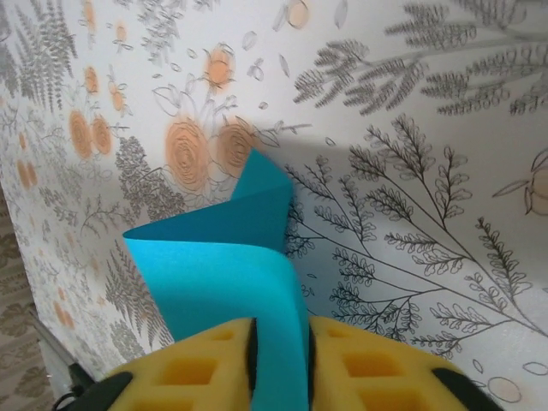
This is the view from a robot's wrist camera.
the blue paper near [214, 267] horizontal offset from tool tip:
left 0.9 in
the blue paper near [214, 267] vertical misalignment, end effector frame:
up 0.2 in
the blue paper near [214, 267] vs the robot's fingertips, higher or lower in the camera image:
higher
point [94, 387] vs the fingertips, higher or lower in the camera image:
lower
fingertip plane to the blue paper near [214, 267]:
0.9 in
